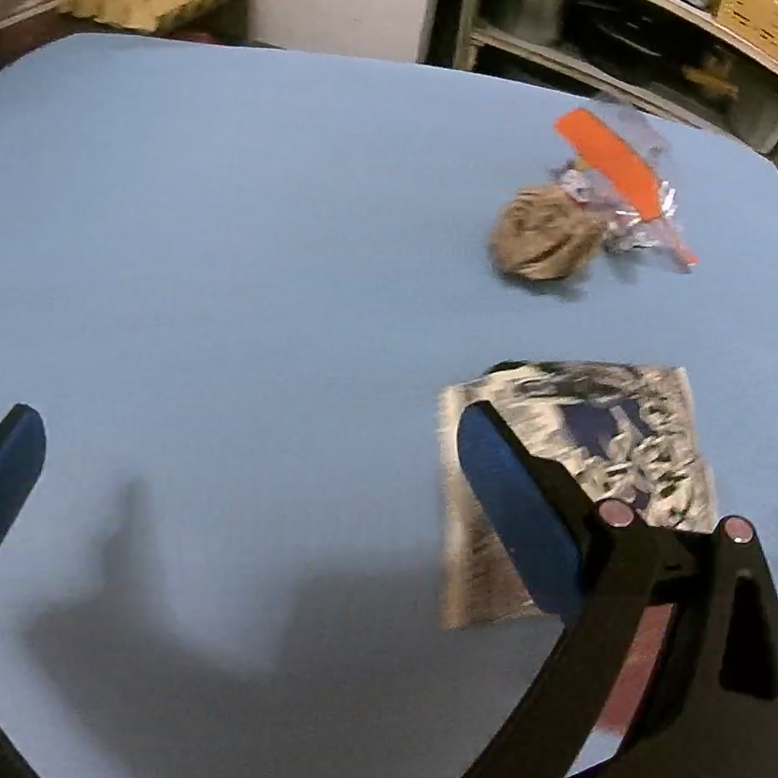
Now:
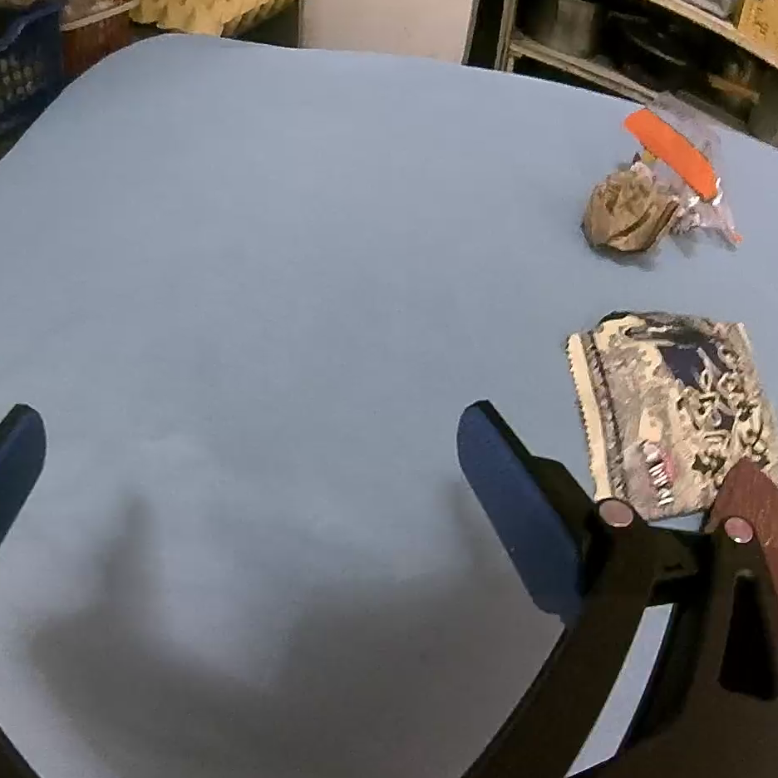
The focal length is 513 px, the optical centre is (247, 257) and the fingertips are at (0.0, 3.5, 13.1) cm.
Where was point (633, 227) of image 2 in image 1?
[549, 252]
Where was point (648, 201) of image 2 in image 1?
[569, 222]
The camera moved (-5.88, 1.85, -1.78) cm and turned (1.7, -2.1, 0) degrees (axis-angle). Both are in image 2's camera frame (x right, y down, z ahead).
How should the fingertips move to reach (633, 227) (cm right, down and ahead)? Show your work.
Match in image 1: (549, 252)
Lens distortion: too large to triangulate
Estimated depth ≈ 19.9 cm
Right of the camera ≈ 19.0 cm
Down from the camera ≈ -1.5 cm
From the fingertips = (right, down, depth) - fingertips = (19.0, -1.5, 19.9) - (0.0, 3.5, 13.1) = (19.0, -5.0, 6.8) cm
Between the fingers? no
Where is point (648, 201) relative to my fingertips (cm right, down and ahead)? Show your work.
Match in image 1: (569, 222)
Lens distortion: too large to triangulate
Estimated depth ≈ 19.1 cm
Right of the camera ≈ 19.4 cm
Down from the camera ≈ -2.7 cm
From the fingertips = (right, down, depth) - fingertips = (19.4, -2.7, 19.1) - (0.0, 3.5, 13.1) = (19.4, -6.2, 6.0) cm
Between the fingers? no
